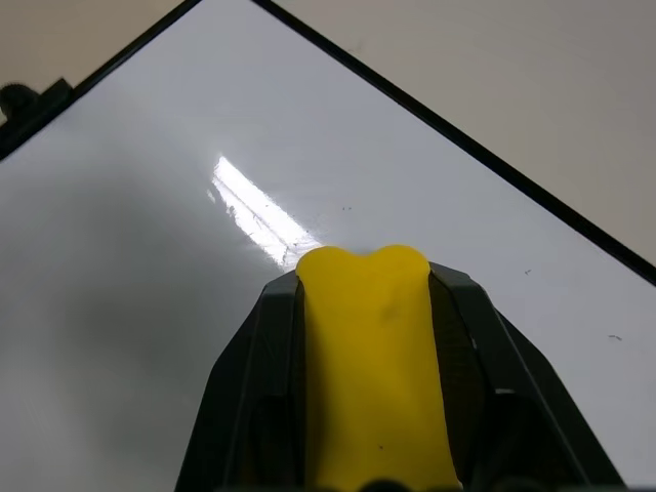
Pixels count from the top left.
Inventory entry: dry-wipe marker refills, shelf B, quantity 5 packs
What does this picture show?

A yellow object with a two-lobed top sits between black gripper jaws, above a glossy white board with a dark edge.

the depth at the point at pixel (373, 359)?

3.3 inches.

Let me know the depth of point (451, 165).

4.6 inches.

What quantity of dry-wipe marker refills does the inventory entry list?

The entry lists 5 packs.

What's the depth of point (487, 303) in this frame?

3.0 inches.

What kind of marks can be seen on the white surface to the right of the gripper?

There are a few tiny dark specks on it.

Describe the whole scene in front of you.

Your black gripper jaws are at the bottom of the view, with a smooth yellow piece between them. Beyond them is a shiny white board with a thin black border, and a bright reflection shows on its surface. Plain beige surfaces lie outside the border.

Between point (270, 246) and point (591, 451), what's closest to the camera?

Point (591, 451).

